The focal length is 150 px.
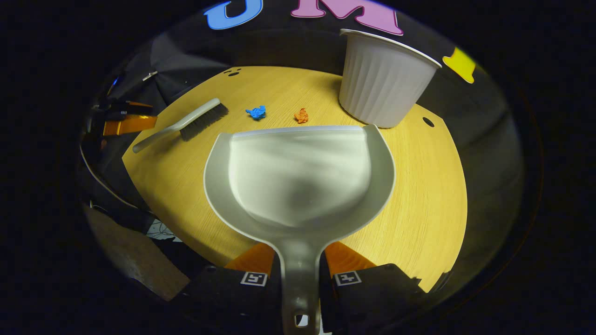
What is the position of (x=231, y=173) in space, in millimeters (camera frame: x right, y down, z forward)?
(-86, 3, 175)

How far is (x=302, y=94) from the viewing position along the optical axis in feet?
1.132

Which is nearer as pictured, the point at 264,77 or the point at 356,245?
the point at 356,245

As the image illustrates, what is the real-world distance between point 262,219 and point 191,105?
0.503 metres

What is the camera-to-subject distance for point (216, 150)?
0.526 ft

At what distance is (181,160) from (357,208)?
1.101ft

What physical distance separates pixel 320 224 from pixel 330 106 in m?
0.298

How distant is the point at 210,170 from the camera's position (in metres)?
0.148

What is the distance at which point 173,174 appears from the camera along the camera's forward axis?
0.741 ft

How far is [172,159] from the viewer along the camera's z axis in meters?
0.244

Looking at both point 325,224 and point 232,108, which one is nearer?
point 325,224

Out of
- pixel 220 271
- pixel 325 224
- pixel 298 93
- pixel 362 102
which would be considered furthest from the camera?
pixel 298 93

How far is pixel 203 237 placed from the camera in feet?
0.560

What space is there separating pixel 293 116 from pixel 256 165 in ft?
0.575

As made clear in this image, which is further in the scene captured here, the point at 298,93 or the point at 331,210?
the point at 298,93

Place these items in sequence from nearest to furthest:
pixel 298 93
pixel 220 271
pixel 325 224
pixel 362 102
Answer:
pixel 220 271 < pixel 325 224 < pixel 362 102 < pixel 298 93

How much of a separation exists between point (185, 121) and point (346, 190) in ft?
1.178

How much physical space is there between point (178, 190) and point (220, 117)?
0.702 ft

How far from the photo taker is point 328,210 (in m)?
0.155

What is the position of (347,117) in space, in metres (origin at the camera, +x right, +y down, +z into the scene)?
(0.107, -0.134, 0.296)

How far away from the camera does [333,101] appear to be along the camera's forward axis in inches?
12.97

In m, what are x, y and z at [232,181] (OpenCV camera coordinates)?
(-0.083, 0.015, 0.171)

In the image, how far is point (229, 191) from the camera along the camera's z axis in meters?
0.161
